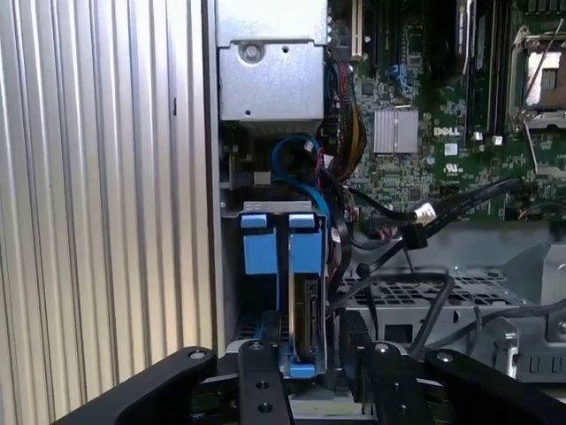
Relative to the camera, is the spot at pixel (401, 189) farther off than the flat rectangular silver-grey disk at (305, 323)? yes
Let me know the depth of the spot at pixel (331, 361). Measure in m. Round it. roughly 0.27 m
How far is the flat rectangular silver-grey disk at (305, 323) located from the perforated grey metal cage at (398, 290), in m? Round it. roughly 0.13 m
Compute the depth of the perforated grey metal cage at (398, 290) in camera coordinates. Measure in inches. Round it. roughly 13 in
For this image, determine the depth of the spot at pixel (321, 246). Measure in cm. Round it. roughly 23 cm
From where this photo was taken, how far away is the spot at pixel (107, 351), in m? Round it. roughly 0.40 m
